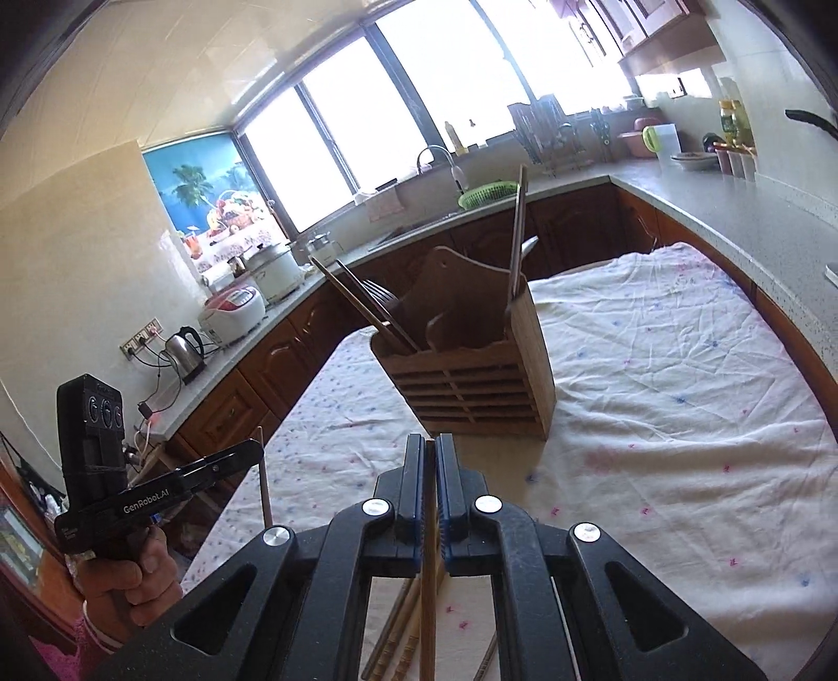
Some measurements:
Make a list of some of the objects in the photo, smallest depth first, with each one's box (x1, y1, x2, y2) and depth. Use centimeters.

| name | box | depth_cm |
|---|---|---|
| wooden utensil holder | [371, 248, 556, 440] | 26.8 |
| metal fork | [362, 280, 399, 309] | 33.7 |
| white rice cooker | [198, 285, 266, 347] | 116.5 |
| silver electric kettle | [165, 327, 206, 385] | 117.1 |
| green plastic basket | [458, 181, 519, 210] | 123.6 |
| metal faucet | [416, 145, 469, 195] | 147.9 |
| white rice cooker | [246, 245, 304, 305] | 155.1 |

